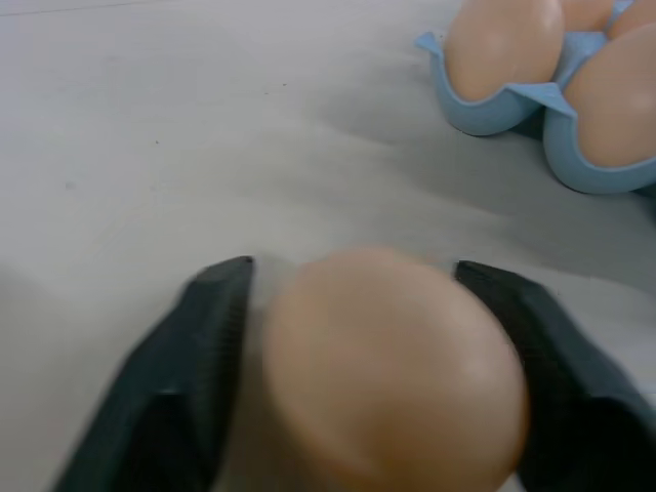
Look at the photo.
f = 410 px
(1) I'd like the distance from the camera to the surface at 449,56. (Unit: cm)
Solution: That's 15.2 cm.
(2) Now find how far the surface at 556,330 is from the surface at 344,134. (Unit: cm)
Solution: Somewhere around 10.5 cm.
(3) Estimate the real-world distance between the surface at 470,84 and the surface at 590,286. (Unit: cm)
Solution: Best guess: 8.0 cm.
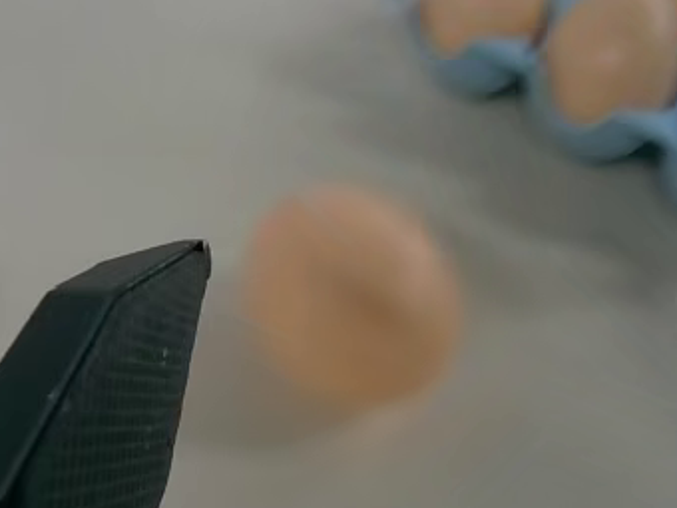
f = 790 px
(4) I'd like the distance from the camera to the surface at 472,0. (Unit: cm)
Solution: That's 23.6 cm.
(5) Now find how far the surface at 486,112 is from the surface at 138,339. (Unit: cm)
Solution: Somewhere around 19.0 cm.
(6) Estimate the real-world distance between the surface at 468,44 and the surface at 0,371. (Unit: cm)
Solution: Best guess: 19.9 cm.
